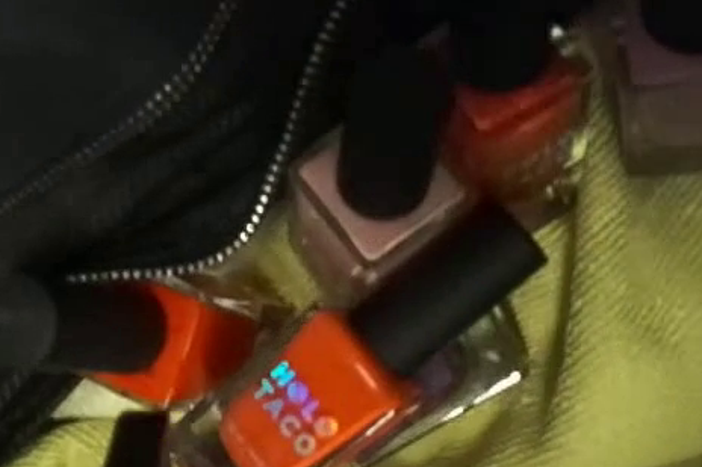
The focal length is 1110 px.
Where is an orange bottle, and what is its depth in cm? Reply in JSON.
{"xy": [324, 393], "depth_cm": 19.6}
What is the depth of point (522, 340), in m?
0.228
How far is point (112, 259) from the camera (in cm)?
19.9
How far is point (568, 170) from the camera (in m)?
0.210
